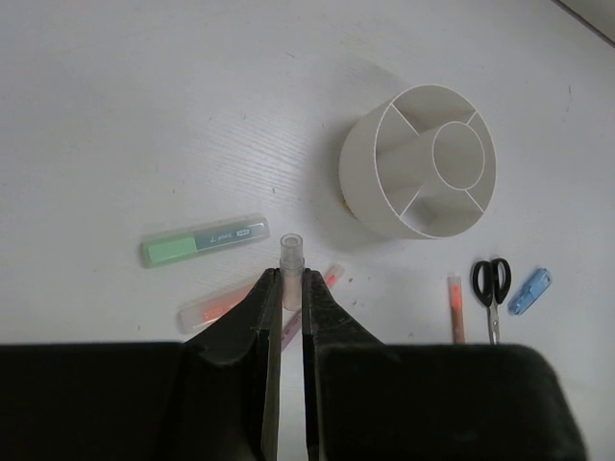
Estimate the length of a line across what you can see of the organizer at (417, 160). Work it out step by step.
Real span ≈ 15.9 cm
Opposite edges: (340, 161), (495, 161)
Apparent span = 495 - 340 = 155 px
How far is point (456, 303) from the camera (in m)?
0.470
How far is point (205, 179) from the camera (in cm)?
36.2
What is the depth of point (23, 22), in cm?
30.8
